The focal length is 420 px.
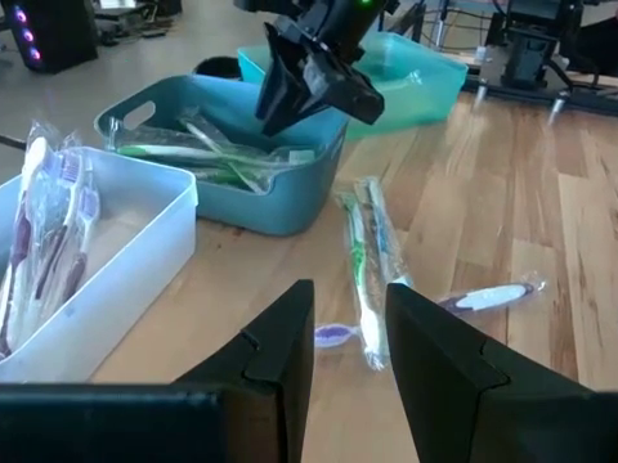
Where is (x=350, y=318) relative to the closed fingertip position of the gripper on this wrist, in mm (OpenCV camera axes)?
(19, 42, 187)

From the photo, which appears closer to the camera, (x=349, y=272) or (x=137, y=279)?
(x=137, y=279)

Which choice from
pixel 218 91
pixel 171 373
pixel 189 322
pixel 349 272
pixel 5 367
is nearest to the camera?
pixel 5 367

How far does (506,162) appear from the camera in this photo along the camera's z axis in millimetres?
476

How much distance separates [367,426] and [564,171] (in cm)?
38.5

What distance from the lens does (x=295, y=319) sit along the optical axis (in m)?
0.082

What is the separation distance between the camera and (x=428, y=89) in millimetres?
526

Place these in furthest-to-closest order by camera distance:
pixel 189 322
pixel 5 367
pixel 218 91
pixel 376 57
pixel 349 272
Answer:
pixel 376 57 → pixel 218 91 → pixel 349 272 → pixel 189 322 → pixel 5 367

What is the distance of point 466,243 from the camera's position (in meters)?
0.364

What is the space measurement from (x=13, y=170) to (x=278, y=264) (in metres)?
2.261

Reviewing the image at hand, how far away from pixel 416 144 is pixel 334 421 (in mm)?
361

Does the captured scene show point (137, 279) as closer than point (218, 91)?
Yes

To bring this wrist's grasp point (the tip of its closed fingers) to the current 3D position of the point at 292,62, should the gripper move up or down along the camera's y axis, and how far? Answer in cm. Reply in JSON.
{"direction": "up", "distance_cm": 15.6}

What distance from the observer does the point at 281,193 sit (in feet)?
1.049

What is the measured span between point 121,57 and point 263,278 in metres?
3.703

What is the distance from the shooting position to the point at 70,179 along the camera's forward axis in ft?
1.045

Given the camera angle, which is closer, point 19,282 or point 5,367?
point 5,367

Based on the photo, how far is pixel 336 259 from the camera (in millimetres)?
343

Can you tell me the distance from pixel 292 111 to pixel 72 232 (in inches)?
7.69

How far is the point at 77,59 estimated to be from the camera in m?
3.236

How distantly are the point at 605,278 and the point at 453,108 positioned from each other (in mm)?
335

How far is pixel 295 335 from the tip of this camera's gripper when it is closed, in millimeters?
37

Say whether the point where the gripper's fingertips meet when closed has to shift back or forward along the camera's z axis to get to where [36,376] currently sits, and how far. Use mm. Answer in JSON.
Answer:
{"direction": "forward", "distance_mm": 102}

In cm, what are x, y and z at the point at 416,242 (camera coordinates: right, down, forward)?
(9.4, 1.0, 36.4)

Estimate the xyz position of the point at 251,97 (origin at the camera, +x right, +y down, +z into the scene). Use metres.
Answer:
(-0.058, -0.137, 0.427)

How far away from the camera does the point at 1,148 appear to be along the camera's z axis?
2226 millimetres

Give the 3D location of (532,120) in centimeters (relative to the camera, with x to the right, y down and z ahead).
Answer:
(30.8, -15.3, 56.8)
